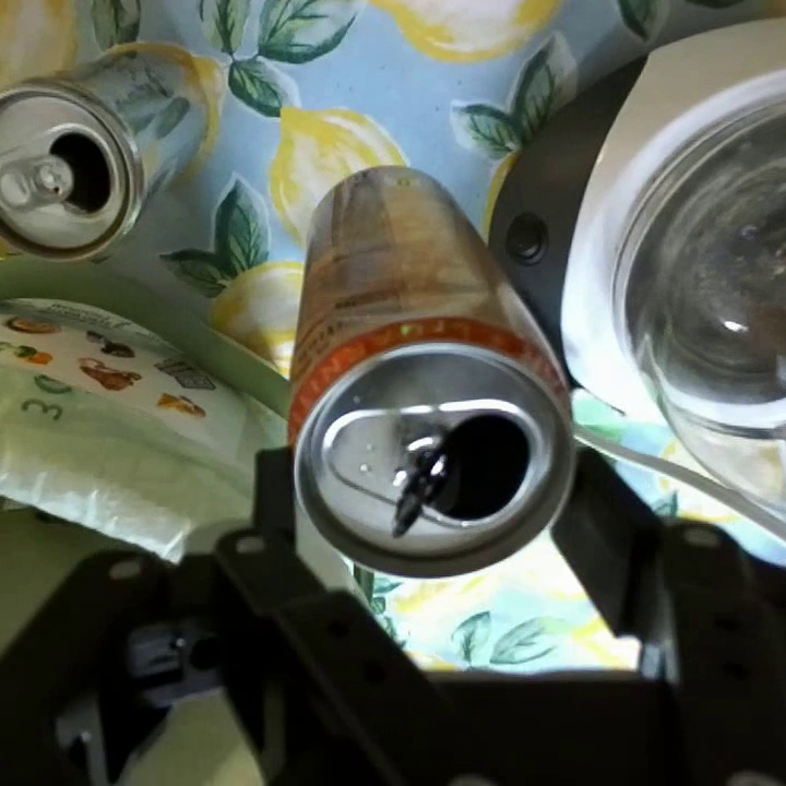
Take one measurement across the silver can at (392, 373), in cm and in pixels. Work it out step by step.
Physical size ≈ 4.8 cm
Opposite edges: (294, 385), (552, 356)
Apparent size = √((552 − 294)² + (385 − 356)²) = 260 px
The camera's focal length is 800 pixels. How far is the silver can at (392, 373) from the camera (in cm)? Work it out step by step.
Depth = focal length × physical size / apparent size = 800 × 4.8 / 260 = 14.8 cm
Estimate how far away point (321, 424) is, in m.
0.150
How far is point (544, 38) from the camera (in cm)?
36.2
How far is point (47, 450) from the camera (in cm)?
24.4
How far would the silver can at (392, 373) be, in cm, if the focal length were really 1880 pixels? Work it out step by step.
Depth = focal length × physical size / apparent size = 1880 × 4.8 / 260 = 34.7 cm
